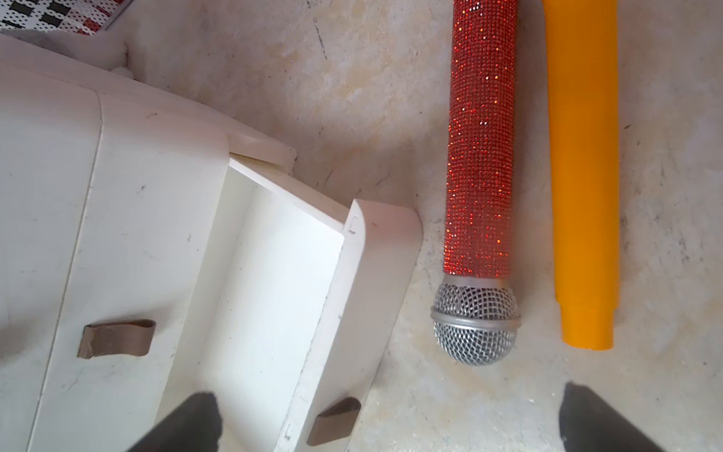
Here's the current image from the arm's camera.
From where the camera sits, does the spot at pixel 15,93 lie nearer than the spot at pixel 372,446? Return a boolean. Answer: True
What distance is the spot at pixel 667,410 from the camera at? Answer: The spot at pixel 667,410 sits about 17.8 cm away.
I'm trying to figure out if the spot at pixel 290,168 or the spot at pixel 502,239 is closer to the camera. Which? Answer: It looks like the spot at pixel 502,239 is nearer.
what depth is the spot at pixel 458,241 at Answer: It's roughly 20.7 cm from the lens.
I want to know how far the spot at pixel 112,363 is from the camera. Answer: 23.2 cm from the camera.
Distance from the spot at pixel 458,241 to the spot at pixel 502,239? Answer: My estimate is 2.5 cm.
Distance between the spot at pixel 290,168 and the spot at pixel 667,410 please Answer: roughly 29.3 cm
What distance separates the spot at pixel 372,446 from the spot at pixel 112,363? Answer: ~18.4 cm
